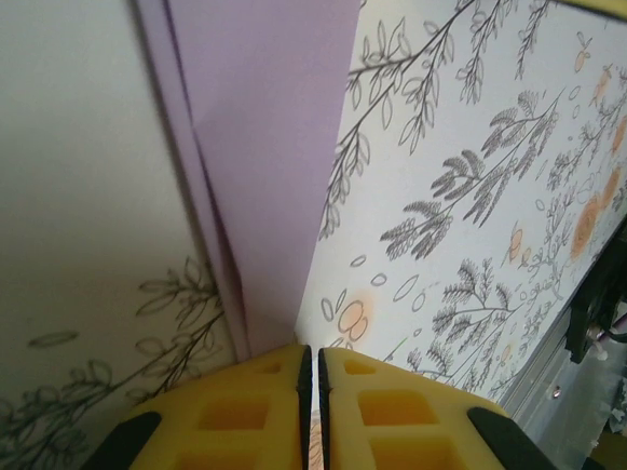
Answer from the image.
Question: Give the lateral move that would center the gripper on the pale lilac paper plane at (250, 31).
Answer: Left by 1.0 centimeters.

